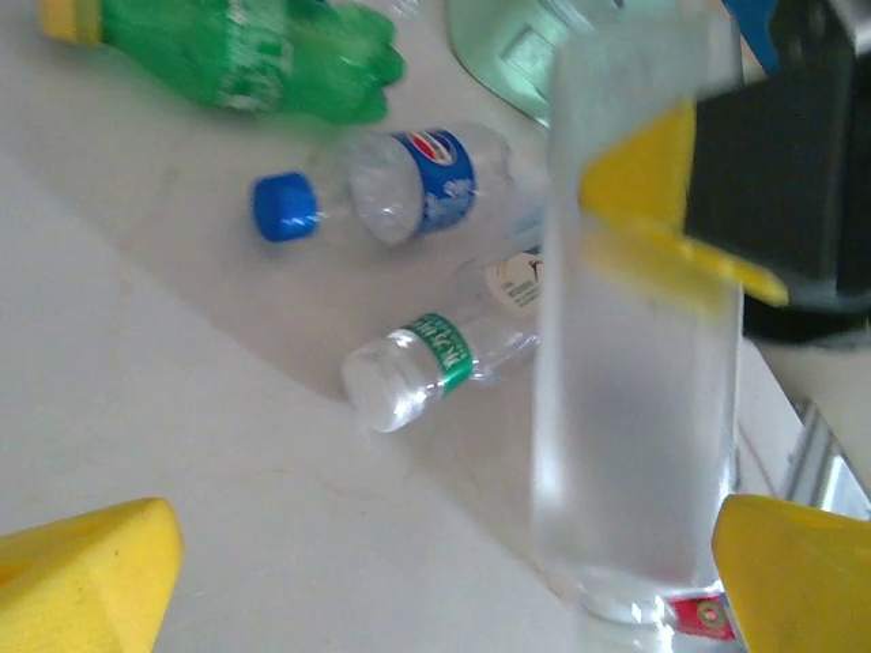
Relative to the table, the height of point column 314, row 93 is 4 cm.
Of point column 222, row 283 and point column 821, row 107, point column 222, row 283 is lower.
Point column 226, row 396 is 0 cm above the table.
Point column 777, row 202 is 19 cm above the table.
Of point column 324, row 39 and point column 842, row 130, point column 324, row 39 is lower.
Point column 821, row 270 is 19 cm above the table.
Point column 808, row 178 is 20 cm above the table.
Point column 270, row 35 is 5 cm above the table.
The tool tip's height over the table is 14 cm.
